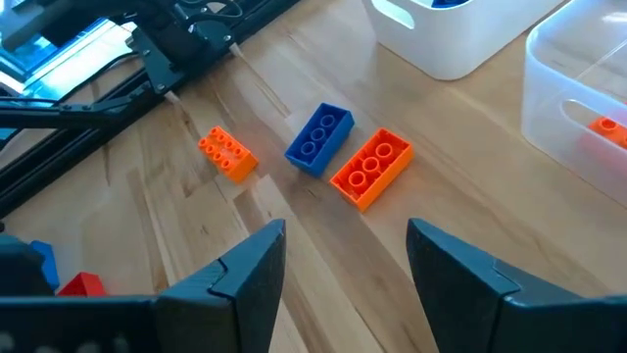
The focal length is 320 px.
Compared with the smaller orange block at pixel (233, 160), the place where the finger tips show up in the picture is lower.
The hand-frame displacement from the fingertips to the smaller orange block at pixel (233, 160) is 10 centimetres to the left, 4 centimetres down and 20 centimetres forward.
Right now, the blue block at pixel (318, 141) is 18 centimetres from the gripper tips.
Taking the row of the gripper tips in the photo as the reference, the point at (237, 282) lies below it.
